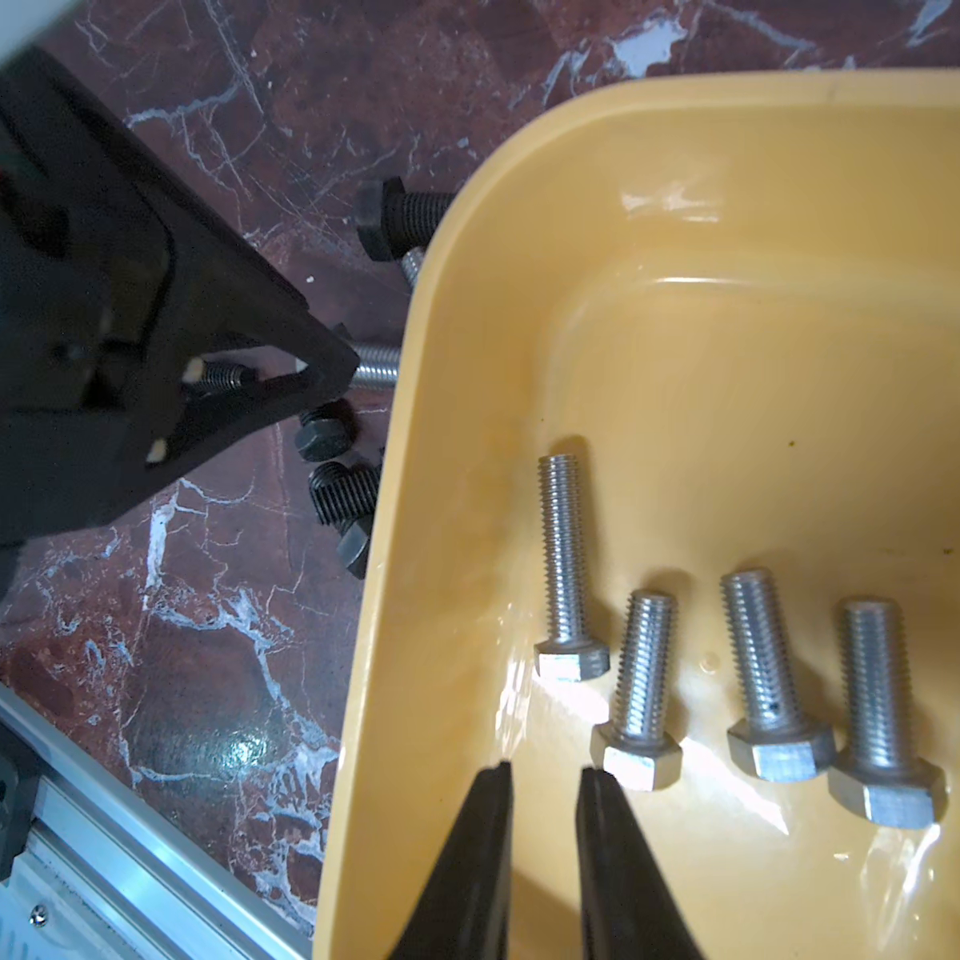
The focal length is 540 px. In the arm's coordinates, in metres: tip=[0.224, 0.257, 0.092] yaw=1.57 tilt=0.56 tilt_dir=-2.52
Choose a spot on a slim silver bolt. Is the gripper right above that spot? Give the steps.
Slim silver bolt: pixel (572, 654)
Spot straight below the gripper: (622, 663)
Offset right in the picture ≈ -0.014 m
Offset up in the picture ≈ 0.003 m
Picture right, in the arm's axes = (cos(yaw), sin(yaw)) = (cos(1.57), sin(1.57)) = (0.001, 1.000)
Picture up, in the arm's axes = (-sin(yaw), cos(yaw)) = (-1.000, 0.001)
Move = offset right * picture right + offset up * picture up = -0.014 * (0.001, 1.000) + 0.003 * (-1.000, 0.001) = (-0.003, -0.014) m
Target = tip + move = (0.224, 0.257) + (-0.003, -0.014) = (0.221, 0.243) m
Distance to move = sqrt((-0.003)^2 + (-0.014)^2) = 0.014 m
Lined up (within 0.02 m)? 0.014 < 0.02, so yes
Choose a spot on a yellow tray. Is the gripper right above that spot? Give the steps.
Yellow tray: pixel (914, 331)
Spot straight below the gripper: (622, 663)
Offset right in the picture ≈ 0.075 m
Offset up in the picture ≈ 0.089 m
Picture right, in the arm's axes = (cos(yaw), sin(yaw)) = (cos(1.57), sin(1.57)) = (0.001, 1.000)
Picture up, in the arm's axes = (-sin(yaw), cos(yaw)) = (-1.000, 0.001)
Move = offset right * picture right + offset up * picture up = 0.075 * (0.001, 1.000) + 0.089 * (-1.000, 0.001) = (-0.089, 0.075) m
Target = tip + move = (0.224, 0.257) + (-0.089, 0.075) = (0.135, 0.332) m
Distance to move = sqrt((-0.089)^2 + 0.075^2) = 0.116 m
Lined up (within 0.02 m)? 0.116 >= 0.02, so no
